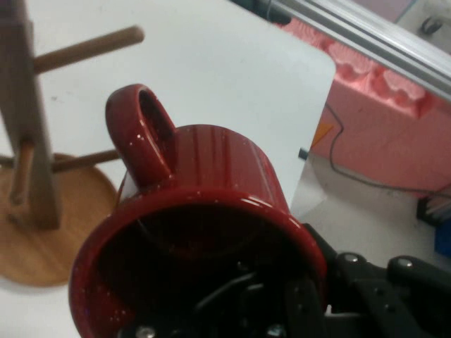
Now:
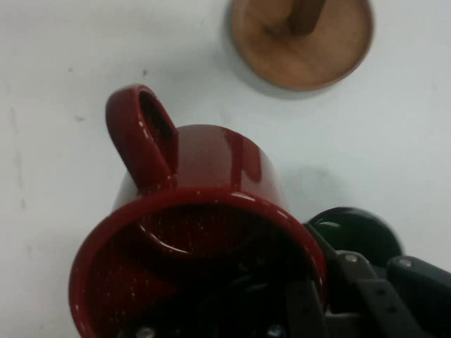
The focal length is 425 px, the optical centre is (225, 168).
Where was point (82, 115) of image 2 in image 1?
out of view
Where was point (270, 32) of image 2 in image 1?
[13, 224]
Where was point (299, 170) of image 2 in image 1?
out of view
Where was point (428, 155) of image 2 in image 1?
out of view
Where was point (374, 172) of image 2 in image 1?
out of view
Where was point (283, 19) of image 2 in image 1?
[32, 213]
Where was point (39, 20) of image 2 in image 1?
out of view
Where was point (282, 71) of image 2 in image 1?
[17, 266]
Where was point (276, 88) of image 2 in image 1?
[8, 283]
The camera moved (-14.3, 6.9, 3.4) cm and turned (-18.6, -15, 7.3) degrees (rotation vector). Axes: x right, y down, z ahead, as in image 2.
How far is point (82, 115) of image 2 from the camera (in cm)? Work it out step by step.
Match in image 1: out of view, so can't triangulate
Estimated depth ≈ 44.2 cm
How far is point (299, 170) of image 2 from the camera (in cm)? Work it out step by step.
Match in image 1: out of view, so can't triangulate
Estimated depth ≈ 43.7 cm
